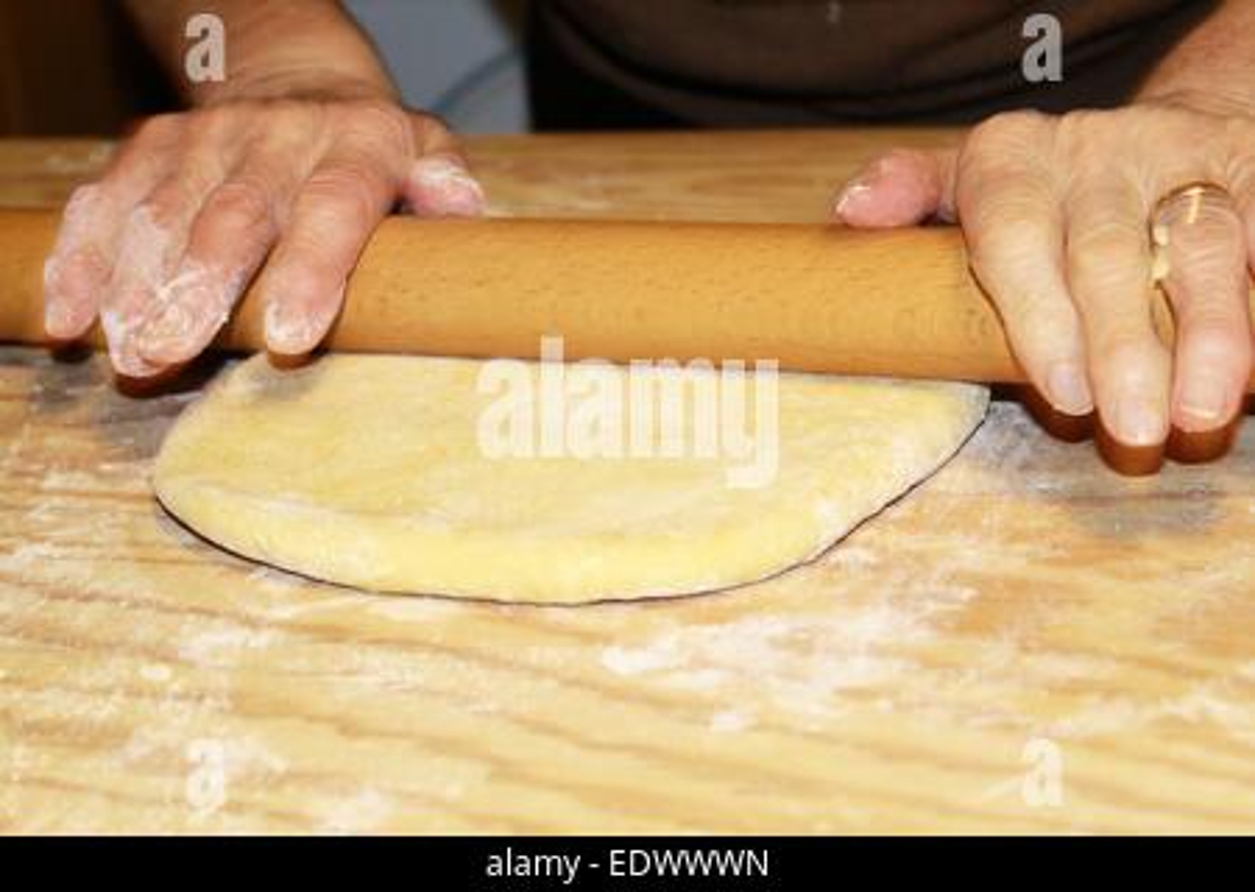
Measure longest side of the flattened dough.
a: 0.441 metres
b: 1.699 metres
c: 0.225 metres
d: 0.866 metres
c

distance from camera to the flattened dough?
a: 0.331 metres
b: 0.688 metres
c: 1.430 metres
b

